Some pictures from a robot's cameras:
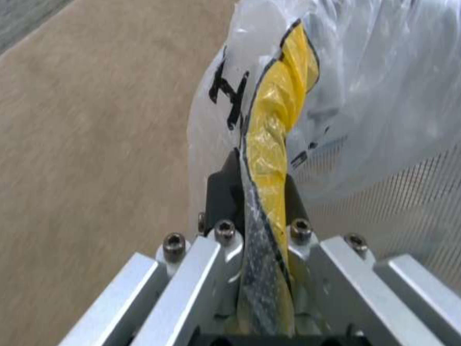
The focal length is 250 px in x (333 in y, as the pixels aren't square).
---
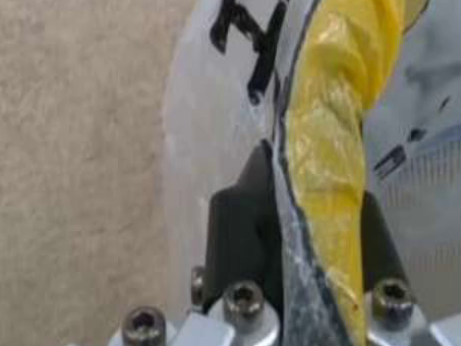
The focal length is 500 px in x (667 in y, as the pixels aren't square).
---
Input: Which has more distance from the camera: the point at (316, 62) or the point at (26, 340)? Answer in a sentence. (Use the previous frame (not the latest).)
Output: That's the point at (26, 340).
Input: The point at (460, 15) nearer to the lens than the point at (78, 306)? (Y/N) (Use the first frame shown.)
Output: Y.
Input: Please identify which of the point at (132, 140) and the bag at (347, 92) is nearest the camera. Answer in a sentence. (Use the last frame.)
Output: The bag at (347, 92) is closer to the camera.
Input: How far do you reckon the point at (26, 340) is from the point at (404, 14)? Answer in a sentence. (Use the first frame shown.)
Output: They're about 44.6 centimeters apart.
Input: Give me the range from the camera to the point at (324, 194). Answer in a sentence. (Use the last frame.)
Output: It's about 9.9 centimeters away.
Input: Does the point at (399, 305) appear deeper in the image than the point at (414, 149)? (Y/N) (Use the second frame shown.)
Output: N.
